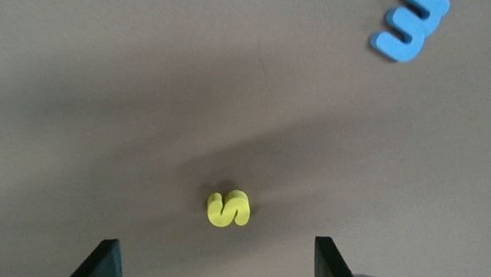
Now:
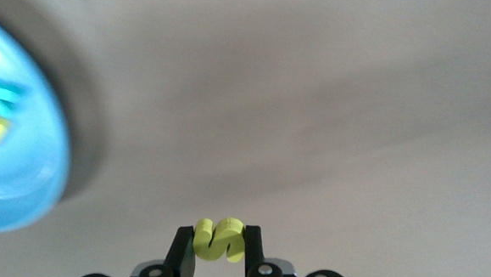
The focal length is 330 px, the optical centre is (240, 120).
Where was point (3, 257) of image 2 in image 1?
out of view
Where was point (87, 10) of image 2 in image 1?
out of view
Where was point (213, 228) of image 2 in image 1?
moved
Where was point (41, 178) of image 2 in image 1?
out of view
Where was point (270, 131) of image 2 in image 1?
[58, 53]
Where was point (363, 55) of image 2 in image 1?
out of view
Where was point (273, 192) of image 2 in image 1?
[77, 154]
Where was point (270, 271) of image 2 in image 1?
on the gripper
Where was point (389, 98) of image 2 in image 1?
[220, 6]
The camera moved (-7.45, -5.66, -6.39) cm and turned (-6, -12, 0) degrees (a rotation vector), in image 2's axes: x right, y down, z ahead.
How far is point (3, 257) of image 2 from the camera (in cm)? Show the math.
Same point in image 1: out of view, so can't triangulate
Depth ≈ 31.7 cm
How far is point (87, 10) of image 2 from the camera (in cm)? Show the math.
Same point in image 1: out of view, so can't triangulate
Depth ≈ 20.3 cm
